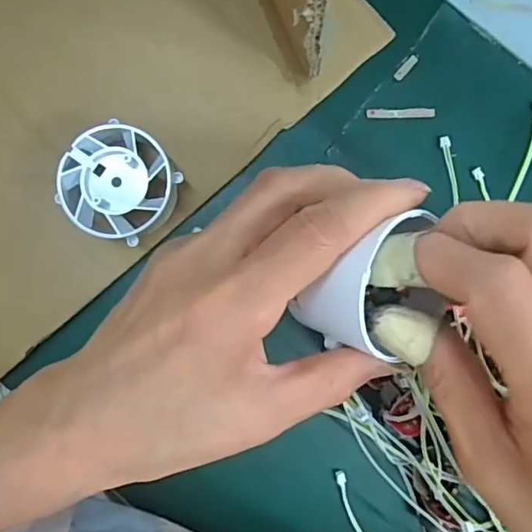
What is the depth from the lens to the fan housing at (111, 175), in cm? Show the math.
Edges: (73, 140), (158, 226)
True size across the view ≈ 5.5 cm
Size in the image = √((158 − 73)² + (226 − 140)²) = 121 px
Focal length ≈ 540 px
Distance = focal length × true size ÷ size in the image = 540 × 5.5 ÷ 121 = 24.5 cm
